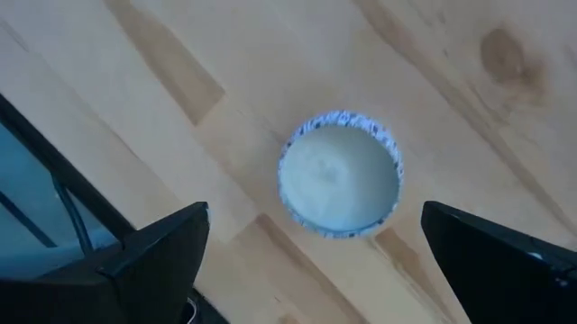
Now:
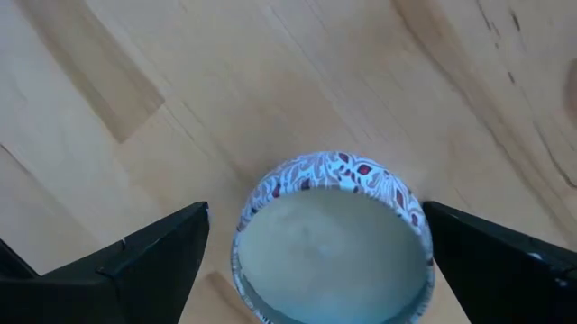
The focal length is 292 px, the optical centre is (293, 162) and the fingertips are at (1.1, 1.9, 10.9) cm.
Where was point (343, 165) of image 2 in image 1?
[340, 113]
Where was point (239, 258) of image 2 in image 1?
[281, 178]
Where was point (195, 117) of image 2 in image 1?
[246, 102]
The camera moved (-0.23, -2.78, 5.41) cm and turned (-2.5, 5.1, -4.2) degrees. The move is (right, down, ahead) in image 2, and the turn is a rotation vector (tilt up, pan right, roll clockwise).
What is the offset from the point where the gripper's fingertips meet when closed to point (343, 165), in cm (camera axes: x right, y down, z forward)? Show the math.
Same point in image 1: (340, 113)
Lens distortion: small
With the camera's turn undone = (340, 113) rotated by (2.5, -5.1, 4.2) degrees = (318, 103)
Disparity in y = 103 - 165 = -62 px
Pixels from centre = 103 - 162 = -59 px
Depth = (focal length × move down - pixels from centre × move ahead) / disparity = (292 × (-2.78) - (-59) × 5.41) / (-62) = (-811.76 - (-319.19)) / (-62) = -492.57 / (-62) = 7.9 cm
Right of the camera = (x - centre x) × depth / focal length = (343 - 293) × 7.9 / 292 = 1.4 cm
Down from the camera = (y - centre y) × depth / focal length = (165 - 162) × 7.9 / 292 = 0.1 cm
From the fingertips = (right, down, depth) - fingertips = (1.4, 0.1, 7.9) - (1.1, 1.9, 10.9) = (0.3, -1.8, -3.0) cm
Between the fingers? no
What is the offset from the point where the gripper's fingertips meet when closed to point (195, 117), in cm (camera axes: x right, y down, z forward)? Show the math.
Same point in image 1: (246, 102)
Lens distortion: small
With the camera's turn undone = (246, 102) rotated by (2.5, -5.1, 4.2) degrees = (223, 83)
Disparity in y = 83 - 117 = -34 px
Pixels from centre = 83 - 162 = -79 px
Depth = (focal length × move down - pixels from centre × move ahead) / disparity = (292 × (-2.78) - (-79) × 5.41) / (-34) = (-811.76 - (-427.39)) / (-34) = -384.37 / (-34) = 11.3 cm
Right of the camera = (x - centre x) × depth / focal length = (195 - 293) × 11.3 / 292 = -3.8 cm
Down from the camera = (y - centre y) × depth / focal length = (117 - 162) × 11.3 / 292 = -1.7 cm
From the fingertips = (right, down, depth) - fingertips = (-3.8, -1.7, 11.3) - (1.1, 1.9, 10.9) = (-4.9, -3.6, 0.4) cm
Between the fingers? no
